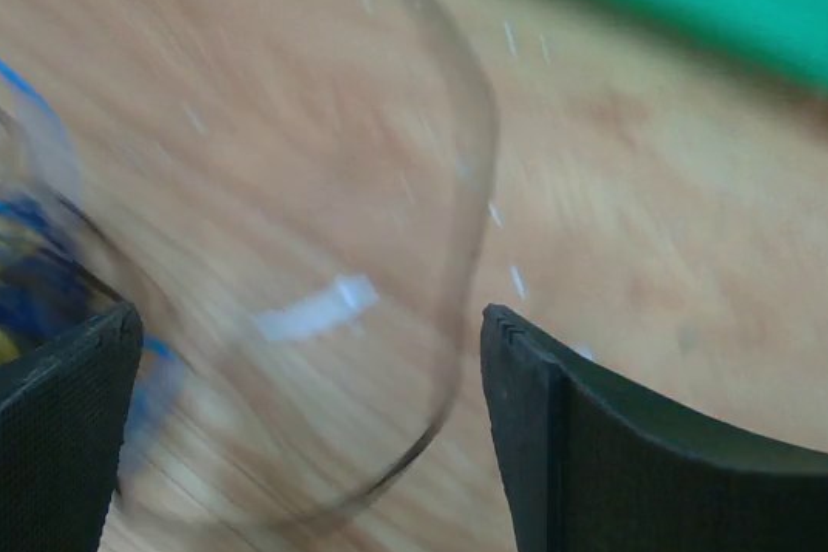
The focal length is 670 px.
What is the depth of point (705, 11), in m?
0.162
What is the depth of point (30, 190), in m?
0.208
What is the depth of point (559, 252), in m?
0.179
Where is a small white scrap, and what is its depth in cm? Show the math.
Location: (332, 306)
Edges: (263, 336), (372, 286)
Size in the image = sqrt((372 - 263)**2 + (336 - 286)**2) = 120 px
True size ~ 3.3 cm
Depth = focal length * true size / size in the image = 670 * 3.3 / 120 = 18.4 cm
